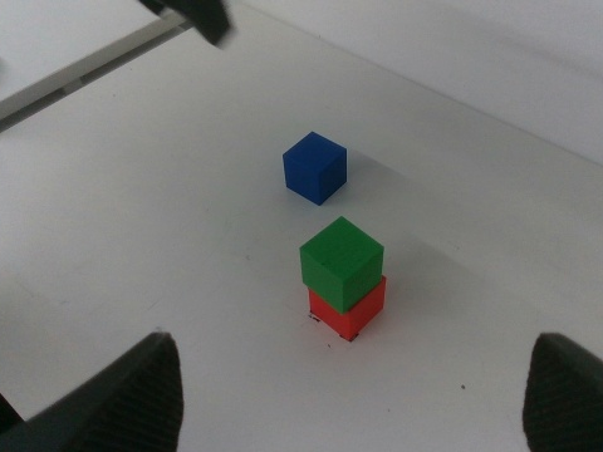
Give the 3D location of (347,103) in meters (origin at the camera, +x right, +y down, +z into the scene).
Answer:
(0.059, -0.159, 0.735)

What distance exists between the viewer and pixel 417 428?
443 mm

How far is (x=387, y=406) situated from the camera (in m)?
0.457

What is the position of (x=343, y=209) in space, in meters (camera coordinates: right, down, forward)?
(0.045, -0.018, 0.610)

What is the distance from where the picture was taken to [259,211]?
2.012 ft

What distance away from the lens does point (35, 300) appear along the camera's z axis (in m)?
0.552

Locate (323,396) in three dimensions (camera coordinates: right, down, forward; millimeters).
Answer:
(18, 140, 465)

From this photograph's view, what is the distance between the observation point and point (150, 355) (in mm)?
105

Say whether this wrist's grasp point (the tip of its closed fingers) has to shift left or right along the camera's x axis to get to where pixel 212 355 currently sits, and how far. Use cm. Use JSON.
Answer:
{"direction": "left", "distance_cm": 8.7}

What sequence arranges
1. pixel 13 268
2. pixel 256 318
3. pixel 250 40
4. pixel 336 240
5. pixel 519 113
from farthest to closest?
pixel 250 40, pixel 519 113, pixel 13 268, pixel 256 318, pixel 336 240

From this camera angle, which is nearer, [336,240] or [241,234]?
[336,240]

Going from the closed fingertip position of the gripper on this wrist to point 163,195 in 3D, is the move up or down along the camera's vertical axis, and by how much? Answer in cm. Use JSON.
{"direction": "up", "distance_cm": 6.7}

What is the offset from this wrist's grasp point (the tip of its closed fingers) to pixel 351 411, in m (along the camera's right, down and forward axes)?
(0.030, 0.116, 0.337)

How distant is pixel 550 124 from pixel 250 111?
363mm

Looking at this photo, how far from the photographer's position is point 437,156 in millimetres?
659

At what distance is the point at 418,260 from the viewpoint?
556 millimetres

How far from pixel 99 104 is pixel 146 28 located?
0.589 ft

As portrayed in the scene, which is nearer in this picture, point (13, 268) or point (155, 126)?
point (13, 268)

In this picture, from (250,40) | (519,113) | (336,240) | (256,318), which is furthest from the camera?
(250,40)

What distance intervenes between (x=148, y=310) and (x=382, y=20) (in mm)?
464

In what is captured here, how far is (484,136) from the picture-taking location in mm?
679

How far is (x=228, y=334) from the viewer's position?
510 millimetres

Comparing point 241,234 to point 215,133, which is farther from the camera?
point 215,133

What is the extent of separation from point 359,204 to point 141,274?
0.781 ft

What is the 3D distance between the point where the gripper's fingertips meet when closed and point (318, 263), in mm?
318

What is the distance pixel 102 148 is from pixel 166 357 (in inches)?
25.10

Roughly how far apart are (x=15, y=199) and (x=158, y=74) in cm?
26.6
